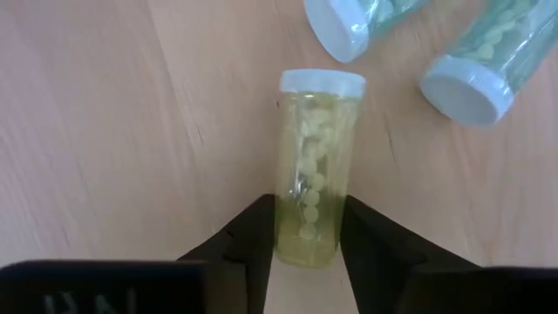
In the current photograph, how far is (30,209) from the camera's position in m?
0.115

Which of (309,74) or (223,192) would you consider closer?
(309,74)

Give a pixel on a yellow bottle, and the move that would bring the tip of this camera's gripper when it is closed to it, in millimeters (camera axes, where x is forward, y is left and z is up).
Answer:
[311,170], offset (-20, 1, 16)

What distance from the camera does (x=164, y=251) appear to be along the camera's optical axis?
0.375 ft

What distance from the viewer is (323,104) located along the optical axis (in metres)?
0.087

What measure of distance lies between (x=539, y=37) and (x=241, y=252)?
100 mm

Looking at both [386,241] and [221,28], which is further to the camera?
[221,28]

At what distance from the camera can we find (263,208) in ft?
0.294

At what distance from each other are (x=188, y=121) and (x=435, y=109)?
95mm

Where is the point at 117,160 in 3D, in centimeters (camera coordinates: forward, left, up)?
(11.4, 6.7, 0.0)

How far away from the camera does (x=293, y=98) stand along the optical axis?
0.295 feet

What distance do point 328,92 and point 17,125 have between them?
0.125 metres

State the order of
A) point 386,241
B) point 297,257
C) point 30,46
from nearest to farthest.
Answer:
point 386,241
point 297,257
point 30,46

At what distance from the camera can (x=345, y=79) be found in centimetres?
8.6

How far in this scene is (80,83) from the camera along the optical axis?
4.40 inches

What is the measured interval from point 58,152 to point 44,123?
0.013m

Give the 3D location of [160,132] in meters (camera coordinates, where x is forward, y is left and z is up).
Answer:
(0.111, 0.048, 0.011)

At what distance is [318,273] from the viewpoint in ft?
0.364
